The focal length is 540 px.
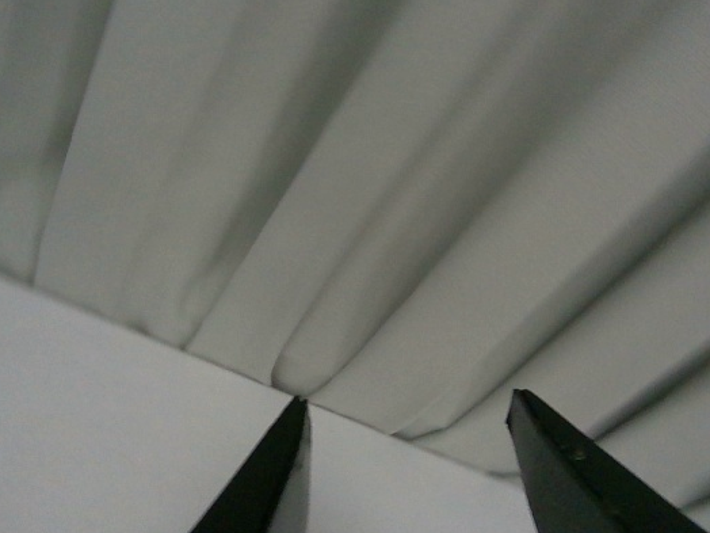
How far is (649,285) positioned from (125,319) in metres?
0.419

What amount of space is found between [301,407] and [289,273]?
1.015 ft

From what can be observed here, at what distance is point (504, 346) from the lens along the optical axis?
1.313 feet

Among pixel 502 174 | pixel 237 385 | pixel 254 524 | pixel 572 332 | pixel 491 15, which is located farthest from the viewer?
pixel 237 385

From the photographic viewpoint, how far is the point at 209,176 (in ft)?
1.200

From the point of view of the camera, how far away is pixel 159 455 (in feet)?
1.359

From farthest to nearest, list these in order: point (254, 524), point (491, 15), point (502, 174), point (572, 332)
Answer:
point (572, 332) → point (502, 174) → point (491, 15) → point (254, 524)

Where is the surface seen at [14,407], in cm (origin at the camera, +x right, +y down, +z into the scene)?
(-24.2, 10.0, 37.2)

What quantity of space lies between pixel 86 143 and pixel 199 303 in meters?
0.152

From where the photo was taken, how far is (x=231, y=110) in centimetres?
33.4

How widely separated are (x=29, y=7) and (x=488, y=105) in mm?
285

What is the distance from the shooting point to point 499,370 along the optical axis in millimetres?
423

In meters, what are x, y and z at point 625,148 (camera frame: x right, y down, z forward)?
(0.157, -0.069, 0.318)

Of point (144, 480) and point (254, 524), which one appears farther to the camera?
point (144, 480)

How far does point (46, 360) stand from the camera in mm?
411

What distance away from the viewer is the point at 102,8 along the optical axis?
1.068ft

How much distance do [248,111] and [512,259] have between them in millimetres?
201

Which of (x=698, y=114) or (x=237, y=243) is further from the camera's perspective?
(x=237, y=243)

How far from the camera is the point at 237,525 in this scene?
6.6 centimetres

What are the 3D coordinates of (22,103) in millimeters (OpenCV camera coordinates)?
(-231, -113, 370)

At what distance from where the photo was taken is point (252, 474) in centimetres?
7.5

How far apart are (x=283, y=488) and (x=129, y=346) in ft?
1.412

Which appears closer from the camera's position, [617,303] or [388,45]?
[388,45]
